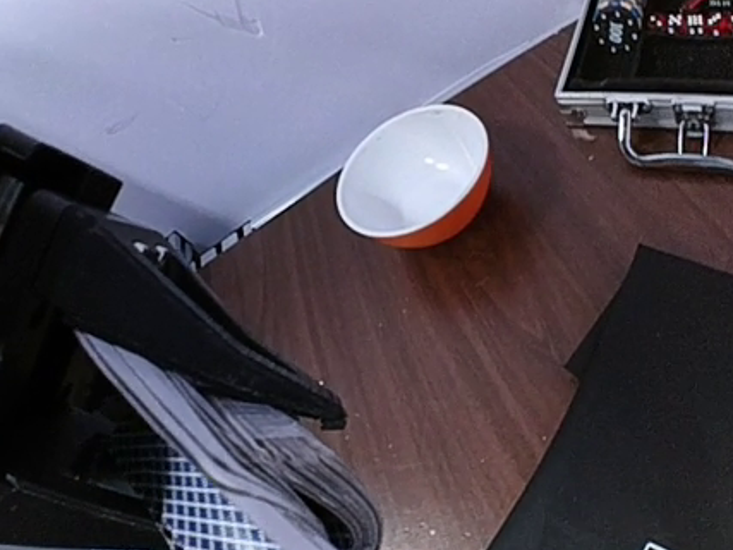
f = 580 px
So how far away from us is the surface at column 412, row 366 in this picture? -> Roughly 38.0 cm from the viewpoint.
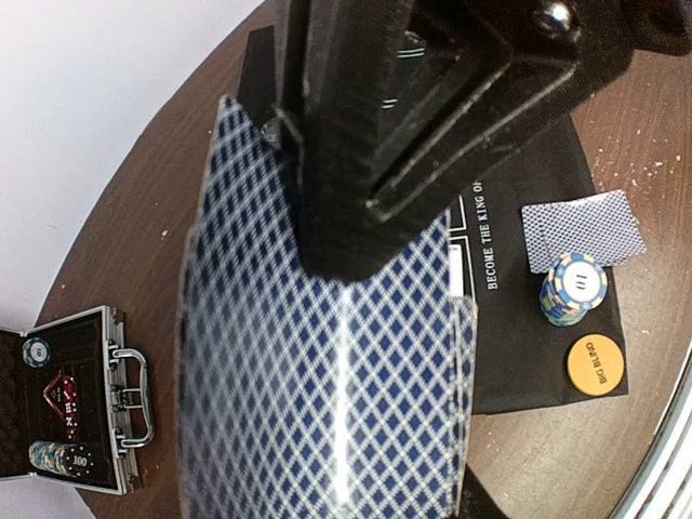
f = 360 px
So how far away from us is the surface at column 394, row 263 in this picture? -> Roughly 6.6 cm from the viewpoint.
